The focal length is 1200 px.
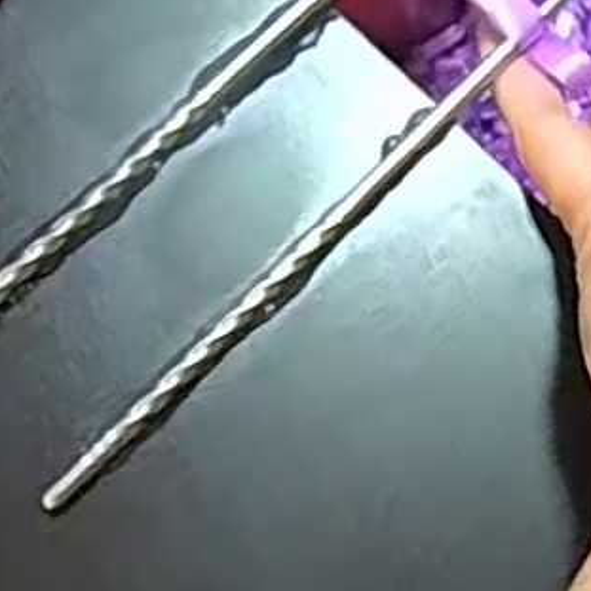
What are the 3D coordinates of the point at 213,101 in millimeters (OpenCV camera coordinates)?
(-22, -51, 323)

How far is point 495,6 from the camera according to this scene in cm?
32.1

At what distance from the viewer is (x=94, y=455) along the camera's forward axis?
302mm

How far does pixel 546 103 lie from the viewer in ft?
1.020

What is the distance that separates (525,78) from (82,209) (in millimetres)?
121

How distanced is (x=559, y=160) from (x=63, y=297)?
43.7 centimetres

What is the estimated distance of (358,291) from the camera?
2.292ft

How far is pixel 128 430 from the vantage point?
11.96 inches

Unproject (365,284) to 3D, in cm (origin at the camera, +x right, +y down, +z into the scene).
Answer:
(4.1, -0.7, 70.3)

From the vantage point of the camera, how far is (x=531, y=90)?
1.035ft

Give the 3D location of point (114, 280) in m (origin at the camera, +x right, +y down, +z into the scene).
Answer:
(-0.105, -0.009, 0.708)

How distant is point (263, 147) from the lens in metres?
0.757

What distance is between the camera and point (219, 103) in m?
0.323

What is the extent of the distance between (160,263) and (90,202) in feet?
1.399

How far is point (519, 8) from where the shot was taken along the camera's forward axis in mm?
321
